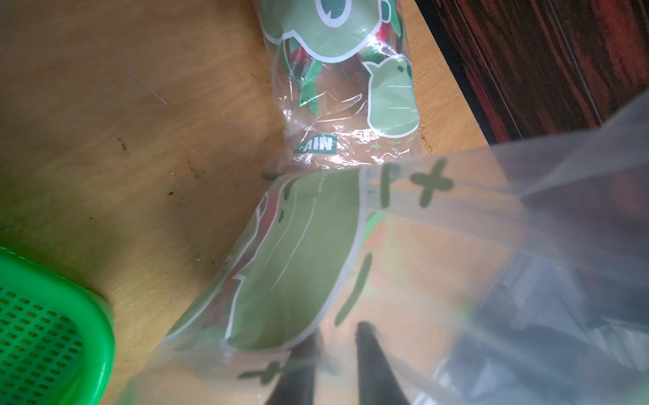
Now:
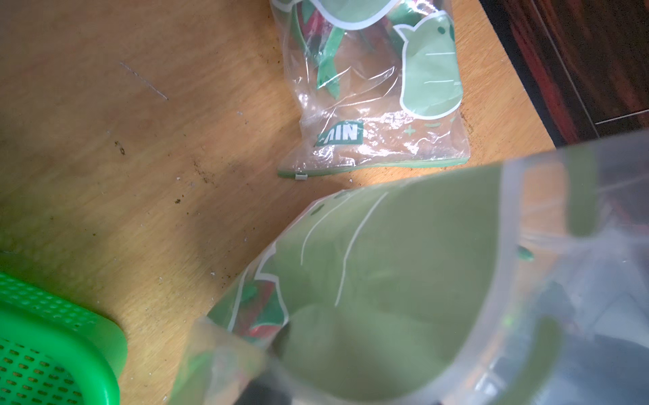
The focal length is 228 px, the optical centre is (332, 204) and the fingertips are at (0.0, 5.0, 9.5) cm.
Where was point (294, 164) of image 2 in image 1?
[277, 168]
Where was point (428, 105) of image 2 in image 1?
[391, 126]
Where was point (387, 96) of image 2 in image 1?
[356, 116]
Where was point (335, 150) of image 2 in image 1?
[312, 158]
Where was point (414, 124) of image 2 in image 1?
[380, 140]
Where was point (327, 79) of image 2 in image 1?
[307, 99]
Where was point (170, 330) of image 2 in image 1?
[154, 310]
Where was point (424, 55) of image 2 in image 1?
[386, 86]
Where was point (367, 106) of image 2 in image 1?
[341, 123]
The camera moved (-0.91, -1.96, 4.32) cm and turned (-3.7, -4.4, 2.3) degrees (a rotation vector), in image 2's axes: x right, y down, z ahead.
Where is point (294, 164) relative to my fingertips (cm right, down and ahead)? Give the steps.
Same point in image 1: (277, 168)
Lens distortion: small
Without the rotation = (277, 168) rotated by (3.7, 4.4, -2.3) degrees = (293, 155)
Disparity in y = 155 - 164 = -9 px, too small to triangulate
Depth ≈ 25.5 cm
Right of the camera ≈ -4.2 cm
Down from the camera ≈ -4.2 cm
From the fingertips = (right, down, depth) - fingertips = (-4.2, -4.2, 25.5) - (0.0, 5.0, 9.5) = (-4.2, -9.2, 16.0) cm
Would closing now pinch that exact spot? no
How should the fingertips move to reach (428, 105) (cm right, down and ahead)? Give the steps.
Same point in image 1: (391, 126)
Lens distortion: small
Without the rotation = (391, 126) rotated by (3.7, 4.4, -2.3) degrees = (408, 104)
Disparity in x = 408 - 428 = -20 px
Pixels from centre = 408 - 332 = 76 px
Depth = (focal length * move right - pixels from centre * move ahead) / disparity = (228 * (-0.91) - 76 * 4.32) / (-20) = (-207.48 - 328.32) / (-20) = -535.8 / (-20) = 26.8 cm
Right of the camera ≈ 11.3 cm
Down from the camera ≈ -11.0 cm
From the fingertips = (right, down, depth) - fingertips = (11.3, -11.0, 26.8) - (0.0, 5.0, 9.5) = (11.3, -16.0, 17.3) cm
Would closing now pinch that exact spot? no
